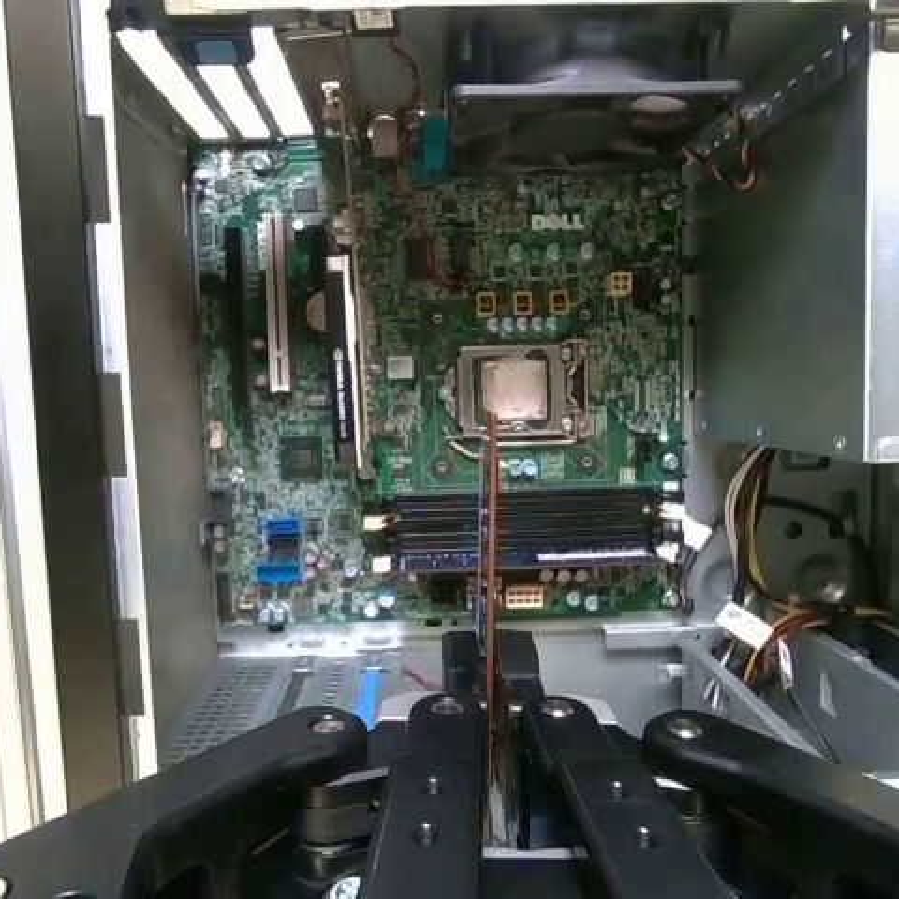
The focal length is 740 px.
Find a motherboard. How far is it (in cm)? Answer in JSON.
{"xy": [392, 313], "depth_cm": 37.5}
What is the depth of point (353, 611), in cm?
39.0
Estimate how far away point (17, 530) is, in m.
0.394
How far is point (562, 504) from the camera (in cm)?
37.9
